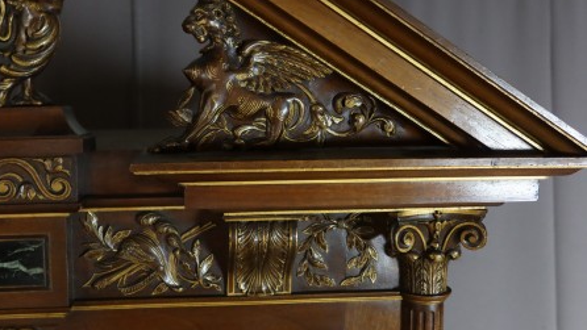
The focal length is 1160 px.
Prompt: Depth of the carved wing located at x=277, y=67 from the viewer?
[1] 125 cm
[2] 69 cm
[3] 38 cm
[4] 227 cm
Response: [1]

Prompt: How far off is the fluted column located at x=429, y=275 from the carved wing located at x=277, y=67?
[1] 4 cm
[2] 8 cm
[3] 16 cm
[4] 30 cm
Response: [4]

